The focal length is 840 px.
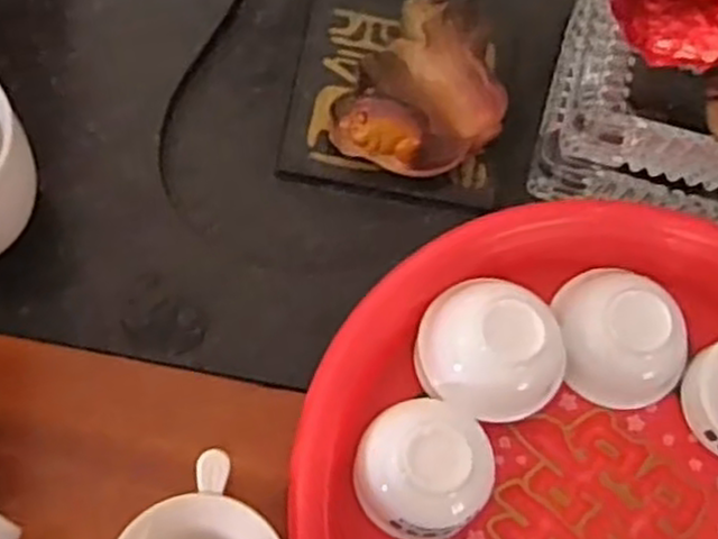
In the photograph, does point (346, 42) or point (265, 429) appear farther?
point (346, 42)

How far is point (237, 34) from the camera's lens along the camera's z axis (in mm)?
426

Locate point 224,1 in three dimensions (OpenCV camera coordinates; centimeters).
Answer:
(-6.7, -13.0, 42.8)

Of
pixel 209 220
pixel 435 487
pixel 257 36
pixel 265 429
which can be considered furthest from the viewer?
pixel 257 36

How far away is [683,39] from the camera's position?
1.209ft

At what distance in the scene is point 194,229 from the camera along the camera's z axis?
1.257 ft

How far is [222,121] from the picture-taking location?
40.6 centimetres

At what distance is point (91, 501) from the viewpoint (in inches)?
13.13

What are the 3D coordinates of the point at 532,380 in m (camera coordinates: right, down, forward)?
(0.072, 0.047, 0.354)

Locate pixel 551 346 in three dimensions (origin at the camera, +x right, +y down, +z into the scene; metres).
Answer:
(0.078, 0.032, 0.348)

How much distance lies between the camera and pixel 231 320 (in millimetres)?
368

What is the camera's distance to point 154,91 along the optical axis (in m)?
0.403

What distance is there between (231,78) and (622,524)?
0.270 metres

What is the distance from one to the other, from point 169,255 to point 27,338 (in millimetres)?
72

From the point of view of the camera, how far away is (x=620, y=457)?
0.359m

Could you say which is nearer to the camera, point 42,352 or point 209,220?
point 42,352

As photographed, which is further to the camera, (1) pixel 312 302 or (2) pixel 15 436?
(1) pixel 312 302

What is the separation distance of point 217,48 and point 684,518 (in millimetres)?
302

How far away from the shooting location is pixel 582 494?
351mm

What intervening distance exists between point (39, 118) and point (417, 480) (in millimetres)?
240

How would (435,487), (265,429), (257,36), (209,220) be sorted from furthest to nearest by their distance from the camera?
(257,36) → (209,220) → (265,429) → (435,487)

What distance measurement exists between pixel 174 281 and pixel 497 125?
0.162m

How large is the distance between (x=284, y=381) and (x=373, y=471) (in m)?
0.061
